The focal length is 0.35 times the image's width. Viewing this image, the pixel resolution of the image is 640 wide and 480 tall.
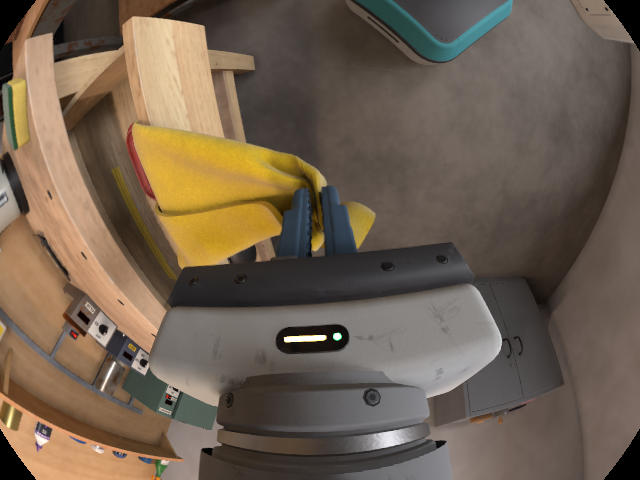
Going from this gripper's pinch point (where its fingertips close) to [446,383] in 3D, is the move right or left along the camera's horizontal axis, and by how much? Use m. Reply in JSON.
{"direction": "right", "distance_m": 0.042}

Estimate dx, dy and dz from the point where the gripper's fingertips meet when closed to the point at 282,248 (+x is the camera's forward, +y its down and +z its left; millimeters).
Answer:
(-57, 34, 15)

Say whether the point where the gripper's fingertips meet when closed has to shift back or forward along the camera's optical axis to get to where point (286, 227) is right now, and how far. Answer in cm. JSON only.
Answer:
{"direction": "back", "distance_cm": 4.3}

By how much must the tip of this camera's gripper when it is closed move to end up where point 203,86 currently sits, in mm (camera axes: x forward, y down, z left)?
(36, -153, 136)

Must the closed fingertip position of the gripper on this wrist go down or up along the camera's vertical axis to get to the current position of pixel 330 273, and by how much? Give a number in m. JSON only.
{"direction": "down", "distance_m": 0.041}

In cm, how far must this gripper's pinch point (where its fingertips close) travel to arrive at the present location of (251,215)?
6.0

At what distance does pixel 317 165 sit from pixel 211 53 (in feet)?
2.183

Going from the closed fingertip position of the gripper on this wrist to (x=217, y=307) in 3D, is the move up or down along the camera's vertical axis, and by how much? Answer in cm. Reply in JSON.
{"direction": "down", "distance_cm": 5.2}

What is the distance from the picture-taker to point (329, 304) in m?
0.063

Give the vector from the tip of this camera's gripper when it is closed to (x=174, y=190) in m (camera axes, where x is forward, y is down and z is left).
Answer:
(0.013, -0.016, 0.132)

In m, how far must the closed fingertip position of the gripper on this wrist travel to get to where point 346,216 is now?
0.047

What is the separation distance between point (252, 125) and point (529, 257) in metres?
1.916

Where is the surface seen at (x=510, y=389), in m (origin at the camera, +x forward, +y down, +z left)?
(0.658, 0.763, -0.972)

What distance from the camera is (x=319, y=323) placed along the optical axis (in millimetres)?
57

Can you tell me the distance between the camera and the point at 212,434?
3.169 ft

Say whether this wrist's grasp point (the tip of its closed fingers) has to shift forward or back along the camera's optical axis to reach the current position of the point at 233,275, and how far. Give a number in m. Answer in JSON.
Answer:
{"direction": "back", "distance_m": 0.086}

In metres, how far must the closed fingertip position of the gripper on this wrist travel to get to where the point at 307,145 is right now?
0.874

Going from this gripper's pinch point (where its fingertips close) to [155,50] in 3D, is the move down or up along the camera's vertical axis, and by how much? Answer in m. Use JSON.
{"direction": "up", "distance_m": 0.147}

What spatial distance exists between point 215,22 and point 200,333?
1.199m

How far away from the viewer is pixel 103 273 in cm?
23.6
